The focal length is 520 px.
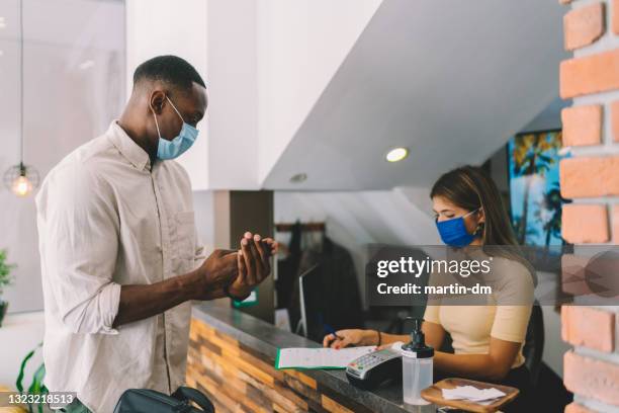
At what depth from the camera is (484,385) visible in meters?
1.28

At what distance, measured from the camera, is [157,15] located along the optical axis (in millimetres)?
2877

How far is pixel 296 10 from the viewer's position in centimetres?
229

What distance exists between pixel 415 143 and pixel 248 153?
897 millimetres

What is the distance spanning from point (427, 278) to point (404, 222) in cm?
221

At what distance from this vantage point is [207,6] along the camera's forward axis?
2.47 meters

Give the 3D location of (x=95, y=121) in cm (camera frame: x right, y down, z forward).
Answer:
(-135, -53, 326)

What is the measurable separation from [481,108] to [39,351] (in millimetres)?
2810

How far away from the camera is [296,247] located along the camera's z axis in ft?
13.0

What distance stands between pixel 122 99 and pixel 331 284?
202 cm

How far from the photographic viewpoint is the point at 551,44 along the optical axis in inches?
89.3

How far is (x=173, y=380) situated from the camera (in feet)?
5.11

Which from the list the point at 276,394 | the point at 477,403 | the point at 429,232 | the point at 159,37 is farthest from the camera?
the point at 429,232

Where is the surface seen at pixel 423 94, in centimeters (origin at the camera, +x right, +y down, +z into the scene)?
(53, -52, 238)

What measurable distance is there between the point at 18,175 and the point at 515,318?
112 inches

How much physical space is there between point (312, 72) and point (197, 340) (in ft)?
5.03

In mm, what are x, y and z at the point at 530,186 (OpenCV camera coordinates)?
(1513, -135, 3527)

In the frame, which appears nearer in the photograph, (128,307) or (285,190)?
(128,307)

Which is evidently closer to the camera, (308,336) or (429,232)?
(308,336)

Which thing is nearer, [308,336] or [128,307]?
[128,307]

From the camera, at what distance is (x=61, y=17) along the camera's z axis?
124 inches

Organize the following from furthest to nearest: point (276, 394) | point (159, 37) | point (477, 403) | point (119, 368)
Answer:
1. point (159, 37)
2. point (276, 394)
3. point (119, 368)
4. point (477, 403)

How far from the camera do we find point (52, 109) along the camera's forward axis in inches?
123
